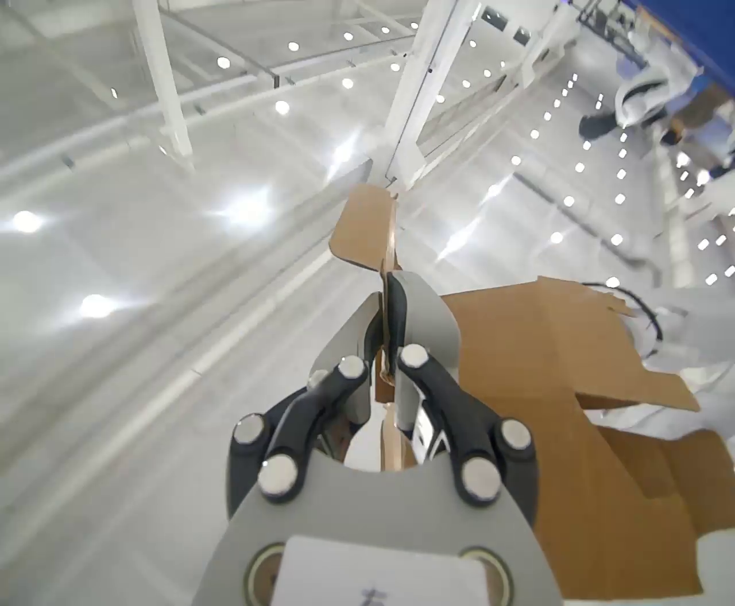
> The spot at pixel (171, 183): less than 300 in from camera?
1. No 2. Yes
2
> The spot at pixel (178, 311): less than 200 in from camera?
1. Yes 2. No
1
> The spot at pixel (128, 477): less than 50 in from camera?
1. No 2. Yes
1
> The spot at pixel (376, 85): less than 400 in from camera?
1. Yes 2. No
1
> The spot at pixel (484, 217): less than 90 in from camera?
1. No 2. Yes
1
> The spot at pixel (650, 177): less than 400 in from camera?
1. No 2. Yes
2
